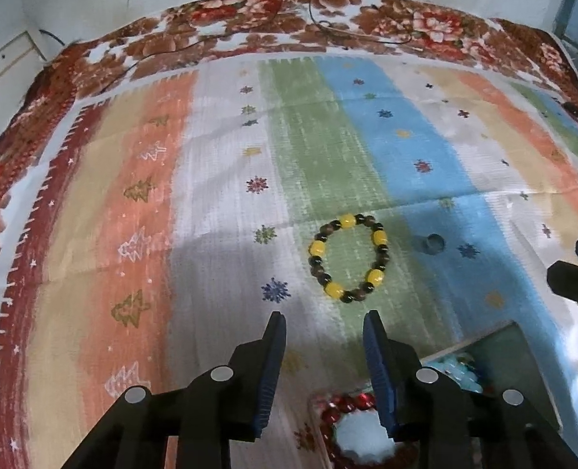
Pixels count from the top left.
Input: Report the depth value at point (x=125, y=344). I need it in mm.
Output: That's 203mm.
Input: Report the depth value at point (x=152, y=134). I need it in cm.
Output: Maybe 36.8cm.
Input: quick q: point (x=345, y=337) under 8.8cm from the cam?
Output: No.
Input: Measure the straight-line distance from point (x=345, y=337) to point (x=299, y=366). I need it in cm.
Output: The distance is about 4.2cm.
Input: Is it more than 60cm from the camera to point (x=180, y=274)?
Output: No.
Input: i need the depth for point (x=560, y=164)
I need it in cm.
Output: It's about 33.8cm away.
